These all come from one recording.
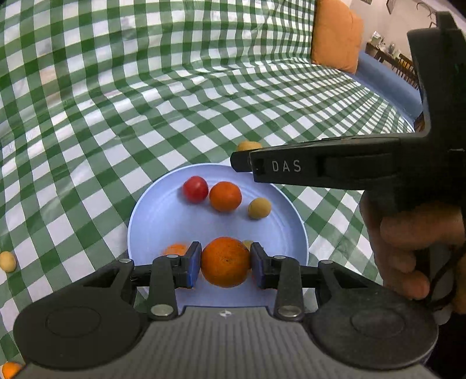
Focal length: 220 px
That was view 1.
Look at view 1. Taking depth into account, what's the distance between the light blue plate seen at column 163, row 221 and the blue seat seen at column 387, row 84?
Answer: 1404 millimeters
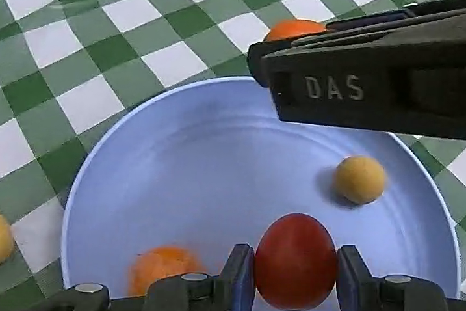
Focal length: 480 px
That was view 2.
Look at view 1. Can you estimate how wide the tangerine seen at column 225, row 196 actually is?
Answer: 39 millimeters
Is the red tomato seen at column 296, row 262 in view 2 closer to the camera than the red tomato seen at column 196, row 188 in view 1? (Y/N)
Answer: Y
